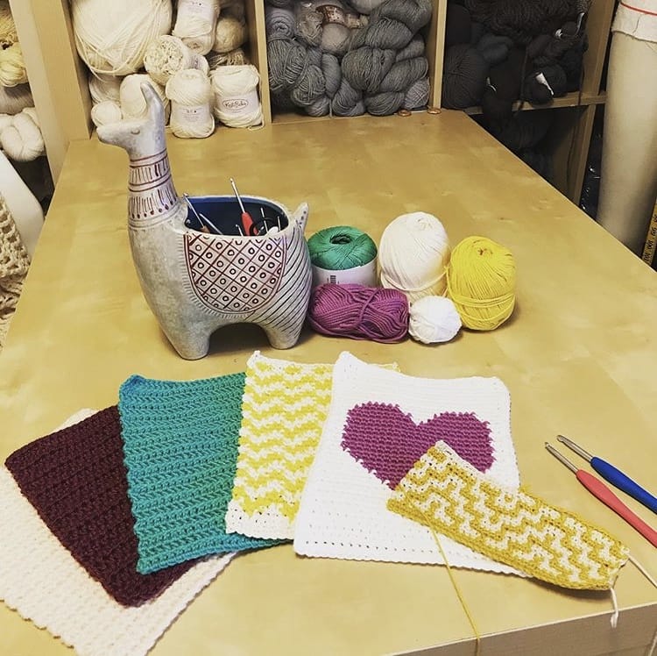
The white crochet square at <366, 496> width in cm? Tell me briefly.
19.8 cm or so.

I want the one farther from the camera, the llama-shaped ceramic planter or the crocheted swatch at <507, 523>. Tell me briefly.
The llama-shaped ceramic planter, I'd say.

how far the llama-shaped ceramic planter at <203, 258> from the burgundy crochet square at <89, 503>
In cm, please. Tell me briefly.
The distance is about 25.7 cm.

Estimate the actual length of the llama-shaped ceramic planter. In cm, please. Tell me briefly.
Probably 27.4 cm.

